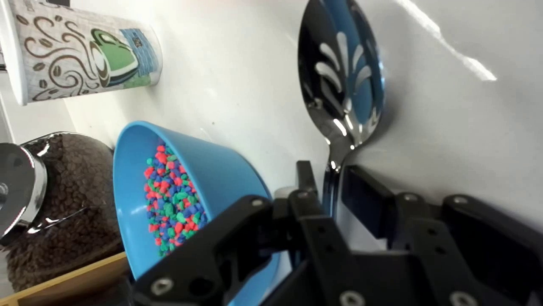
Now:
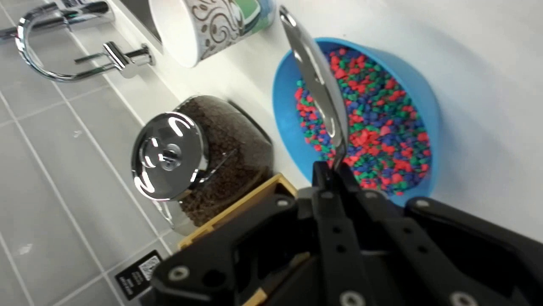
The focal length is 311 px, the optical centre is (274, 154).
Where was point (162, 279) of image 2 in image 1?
on the gripper
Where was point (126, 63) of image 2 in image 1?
hidden
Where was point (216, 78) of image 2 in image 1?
[106, 119]
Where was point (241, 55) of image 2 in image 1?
[128, 104]
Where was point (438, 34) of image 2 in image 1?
[289, 160]
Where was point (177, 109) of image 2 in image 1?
[33, 141]
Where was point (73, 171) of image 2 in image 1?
out of view
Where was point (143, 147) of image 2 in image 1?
out of view
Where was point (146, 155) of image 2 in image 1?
out of view
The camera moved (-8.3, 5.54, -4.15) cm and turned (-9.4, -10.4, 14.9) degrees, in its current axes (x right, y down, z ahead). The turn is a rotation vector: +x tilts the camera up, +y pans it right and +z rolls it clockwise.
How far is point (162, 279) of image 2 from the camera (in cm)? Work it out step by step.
Match in image 1: it moves with the camera, so can't triangulate
Depth ≈ 8.1 cm
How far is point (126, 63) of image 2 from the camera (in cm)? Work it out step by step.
Match in image 1: hidden, so can't triangulate
Depth ≈ 70.2 cm
